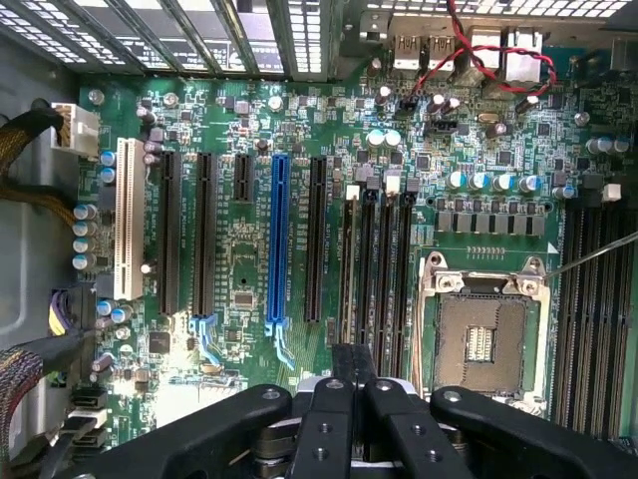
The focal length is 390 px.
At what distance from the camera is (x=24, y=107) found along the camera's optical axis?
0.19 metres

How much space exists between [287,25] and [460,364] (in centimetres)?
19.2

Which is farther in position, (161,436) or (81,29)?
(81,29)

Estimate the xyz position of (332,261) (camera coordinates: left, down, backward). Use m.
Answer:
(-0.008, 0.010, -0.219)

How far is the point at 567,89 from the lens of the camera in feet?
0.71

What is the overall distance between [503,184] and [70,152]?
9.03 inches

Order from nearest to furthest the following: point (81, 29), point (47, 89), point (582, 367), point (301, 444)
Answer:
point (301, 444) → point (81, 29) → point (47, 89) → point (582, 367)

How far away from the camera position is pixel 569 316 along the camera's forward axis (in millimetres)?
218

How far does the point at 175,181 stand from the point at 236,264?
5.6 centimetres

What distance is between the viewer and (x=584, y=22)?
0.591 feet

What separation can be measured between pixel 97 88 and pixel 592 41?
261 millimetres

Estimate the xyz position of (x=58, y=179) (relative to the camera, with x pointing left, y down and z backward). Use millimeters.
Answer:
(139, -35, -208)

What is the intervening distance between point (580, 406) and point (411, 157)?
6.79 inches

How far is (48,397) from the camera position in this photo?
212mm

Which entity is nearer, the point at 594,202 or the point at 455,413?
the point at 455,413

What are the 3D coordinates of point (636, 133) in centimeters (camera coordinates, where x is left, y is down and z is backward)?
(-17.7, -6.2, -21.6)

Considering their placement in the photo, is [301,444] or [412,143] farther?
[412,143]

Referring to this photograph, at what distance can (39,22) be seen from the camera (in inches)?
6.43

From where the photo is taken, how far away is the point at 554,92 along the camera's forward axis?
21.5 centimetres

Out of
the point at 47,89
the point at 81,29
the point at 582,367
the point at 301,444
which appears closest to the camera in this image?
the point at 301,444

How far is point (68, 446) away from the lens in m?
0.20

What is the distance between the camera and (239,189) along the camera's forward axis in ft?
0.69

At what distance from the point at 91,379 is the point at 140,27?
17.8 cm
